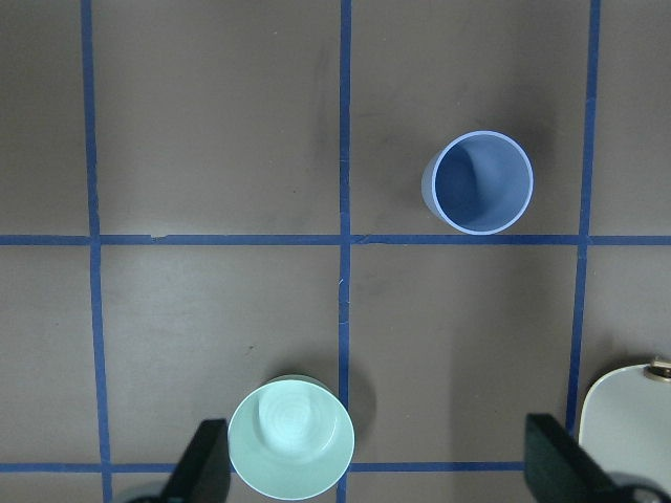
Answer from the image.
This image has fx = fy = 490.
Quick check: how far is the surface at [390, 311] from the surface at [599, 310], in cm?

21.2 centimeters.

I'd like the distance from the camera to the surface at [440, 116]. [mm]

470 millimeters.

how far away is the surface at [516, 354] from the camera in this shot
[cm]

49.9 centimeters.

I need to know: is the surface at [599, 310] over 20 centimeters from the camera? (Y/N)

Y.

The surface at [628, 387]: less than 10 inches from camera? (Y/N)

N.

